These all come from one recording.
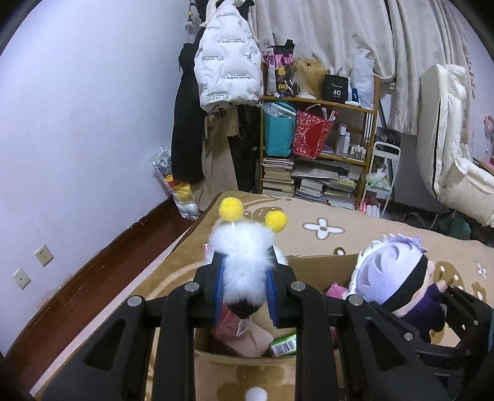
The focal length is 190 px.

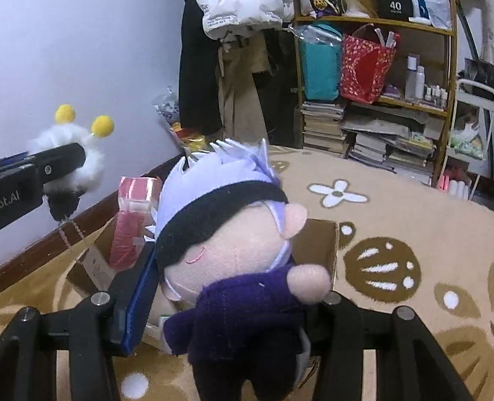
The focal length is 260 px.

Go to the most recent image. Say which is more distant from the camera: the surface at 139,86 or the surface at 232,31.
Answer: surface at 139,86
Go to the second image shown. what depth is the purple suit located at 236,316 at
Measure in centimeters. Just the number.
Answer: 7.3
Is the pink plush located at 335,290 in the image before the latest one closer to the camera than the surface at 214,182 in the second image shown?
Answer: no
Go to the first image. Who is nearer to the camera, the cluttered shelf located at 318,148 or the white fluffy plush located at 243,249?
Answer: white fluffy plush
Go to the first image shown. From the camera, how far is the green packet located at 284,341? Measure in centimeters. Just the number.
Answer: 20.1
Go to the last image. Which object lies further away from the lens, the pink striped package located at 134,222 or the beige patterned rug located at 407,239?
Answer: beige patterned rug
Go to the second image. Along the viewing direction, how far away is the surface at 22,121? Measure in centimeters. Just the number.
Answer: 71.0
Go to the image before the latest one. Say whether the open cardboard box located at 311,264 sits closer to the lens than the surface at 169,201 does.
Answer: yes
